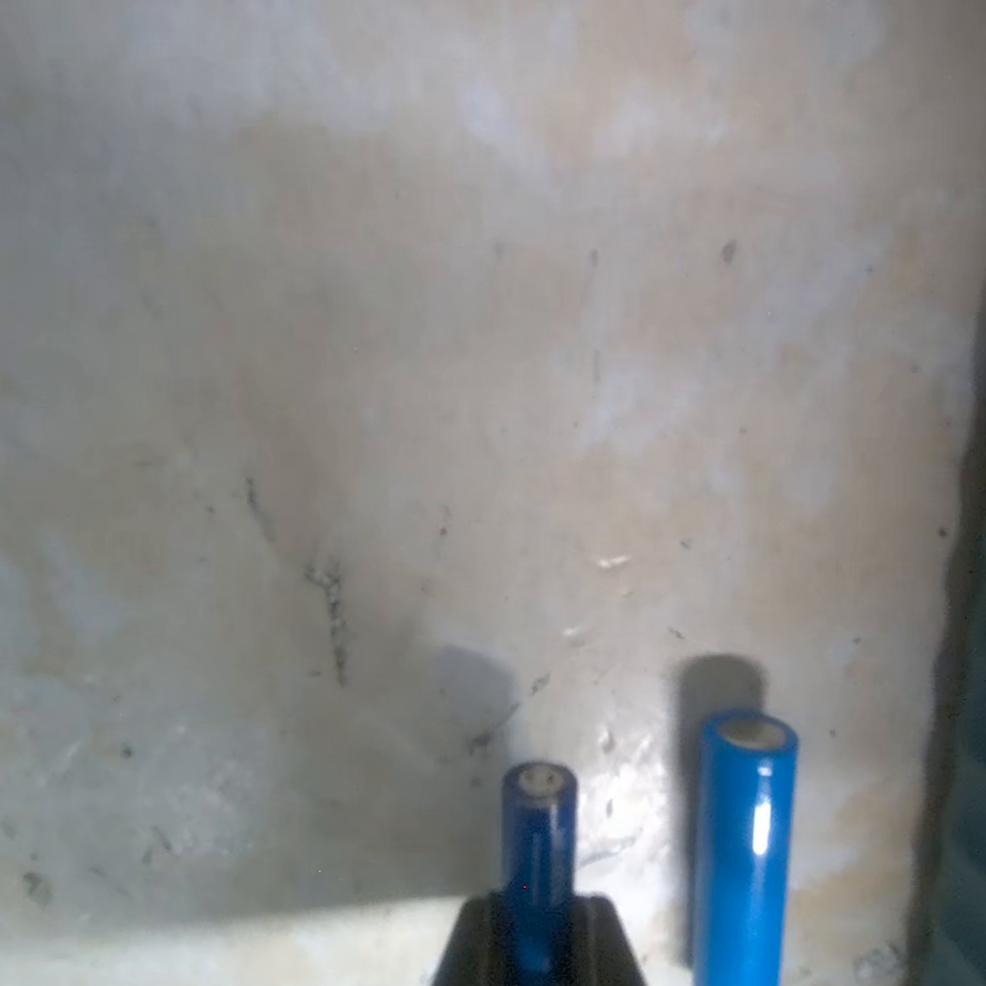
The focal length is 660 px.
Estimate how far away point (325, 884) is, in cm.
9.9
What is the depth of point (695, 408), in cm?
9.3
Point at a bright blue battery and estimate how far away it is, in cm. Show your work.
Position in the image: (749, 747)
Opposite edges: (695, 875), (785, 882)
Span in the image = sqrt((785 - 695)^2 + (882 - 875)^2) = 90 px
Actual span ≈ 1.3 cm
Depth = focal length * actual span / span in the image = 660 * 1.3 / 90 = 9.5 cm
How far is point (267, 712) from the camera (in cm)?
9.2
